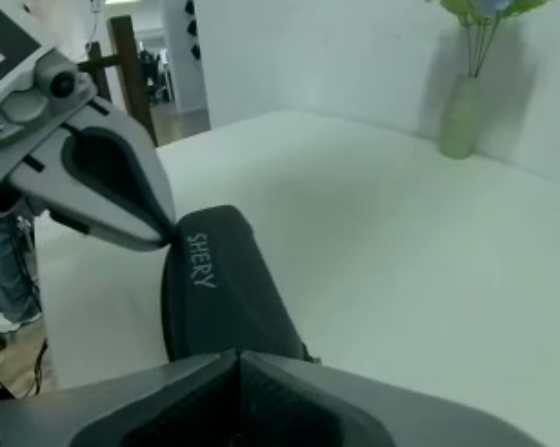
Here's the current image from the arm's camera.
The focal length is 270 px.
Query: Where in the image do you see the case, and how far from the camera (in metres)?
Result: (x=215, y=288), 0.132 m
Query: Estimate depth: the spot at pixel (x=15, y=120). Reply in plain English.
Result: It's 0.104 m away.
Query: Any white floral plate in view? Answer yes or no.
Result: no
